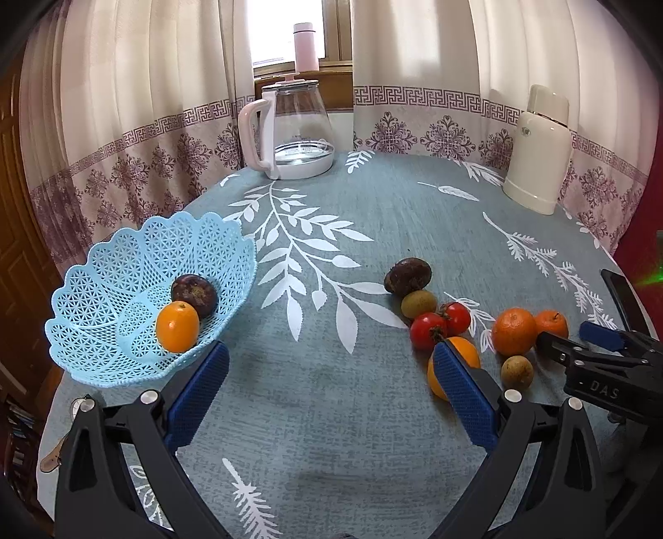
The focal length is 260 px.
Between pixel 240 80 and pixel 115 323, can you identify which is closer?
pixel 115 323

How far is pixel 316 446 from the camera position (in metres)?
0.129

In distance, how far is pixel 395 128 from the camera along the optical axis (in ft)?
1.846

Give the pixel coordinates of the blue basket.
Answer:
(104,290)

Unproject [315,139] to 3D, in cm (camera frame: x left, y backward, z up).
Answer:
(2.8, -47.8, 27.4)

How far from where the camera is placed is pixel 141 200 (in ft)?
2.149

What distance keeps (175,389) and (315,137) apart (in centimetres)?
51.6

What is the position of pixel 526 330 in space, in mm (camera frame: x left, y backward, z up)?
(-151, -149, -45)

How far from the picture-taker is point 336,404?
15.1 centimetres

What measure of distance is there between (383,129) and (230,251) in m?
0.517

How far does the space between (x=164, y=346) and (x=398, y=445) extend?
0.590 feet

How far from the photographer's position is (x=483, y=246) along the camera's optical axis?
0.897 feet

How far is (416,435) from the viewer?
128 mm

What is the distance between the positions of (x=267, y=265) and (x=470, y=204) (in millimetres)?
320

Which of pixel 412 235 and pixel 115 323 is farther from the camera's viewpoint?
pixel 412 235

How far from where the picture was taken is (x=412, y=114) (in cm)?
53.3

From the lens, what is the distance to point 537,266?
24.0 centimetres

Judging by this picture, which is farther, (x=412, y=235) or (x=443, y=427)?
(x=412, y=235)
